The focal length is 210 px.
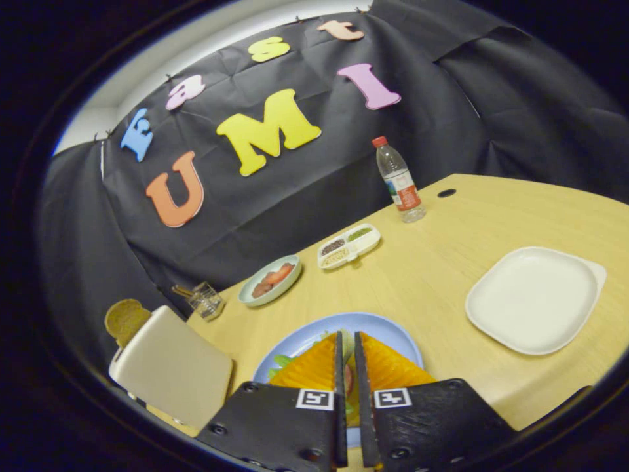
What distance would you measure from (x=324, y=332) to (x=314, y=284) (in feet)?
0.654

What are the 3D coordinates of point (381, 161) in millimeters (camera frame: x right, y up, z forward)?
(141, 191, 424)

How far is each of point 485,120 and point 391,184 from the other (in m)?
0.767

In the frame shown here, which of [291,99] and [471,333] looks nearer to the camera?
[471,333]

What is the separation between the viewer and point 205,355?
0.752 ft

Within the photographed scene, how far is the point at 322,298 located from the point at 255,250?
55.0 cm

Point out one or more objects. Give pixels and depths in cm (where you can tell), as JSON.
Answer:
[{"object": "bread slice", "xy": [124, 320]}, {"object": "bottle", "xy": [399, 178], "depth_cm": 41.5}, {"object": "booth wall", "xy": [465, 118], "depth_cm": 62.0}, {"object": "white tray", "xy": [534, 298]}, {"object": "table", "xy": [439, 275], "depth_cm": 24.3}, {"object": "toaster", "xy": [173, 367]}]

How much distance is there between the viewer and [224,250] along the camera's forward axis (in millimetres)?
843

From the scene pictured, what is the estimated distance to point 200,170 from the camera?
763mm

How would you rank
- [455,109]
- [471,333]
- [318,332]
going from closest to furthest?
[471,333]
[318,332]
[455,109]

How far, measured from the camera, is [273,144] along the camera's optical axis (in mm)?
747

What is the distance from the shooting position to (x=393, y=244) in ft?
1.358

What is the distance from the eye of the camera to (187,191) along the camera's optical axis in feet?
2.555

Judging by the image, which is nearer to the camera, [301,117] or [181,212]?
[301,117]

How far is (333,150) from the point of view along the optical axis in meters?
0.752

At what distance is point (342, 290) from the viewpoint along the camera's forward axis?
1.164 ft

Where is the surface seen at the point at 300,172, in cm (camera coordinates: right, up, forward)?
(-6.1, 27.8, 77.6)

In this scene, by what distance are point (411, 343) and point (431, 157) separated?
2.852ft
